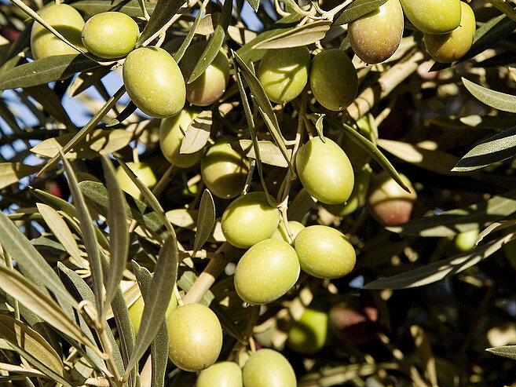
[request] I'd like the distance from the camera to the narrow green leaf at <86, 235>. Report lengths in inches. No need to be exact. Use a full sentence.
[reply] The z-distance from the camera to the narrow green leaf at <86, 235> is 11 inches.
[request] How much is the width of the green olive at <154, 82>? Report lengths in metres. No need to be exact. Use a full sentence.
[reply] The true width of the green olive at <154, 82> is 0.02 metres.
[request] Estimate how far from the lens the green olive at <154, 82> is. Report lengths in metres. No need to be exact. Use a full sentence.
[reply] The range from the camera to the green olive at <154, 82> is 0.30 metres.
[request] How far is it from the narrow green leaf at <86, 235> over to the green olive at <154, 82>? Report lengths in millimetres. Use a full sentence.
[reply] In the real scene, the narrow green leaf at <86, 235> and the green olive at <154, 82> are separated by 55 millimetres, point to point.
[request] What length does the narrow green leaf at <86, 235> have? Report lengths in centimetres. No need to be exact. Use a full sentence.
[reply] The estimated length of the narrow green leaf at <86, 235> is 5 centimetres.
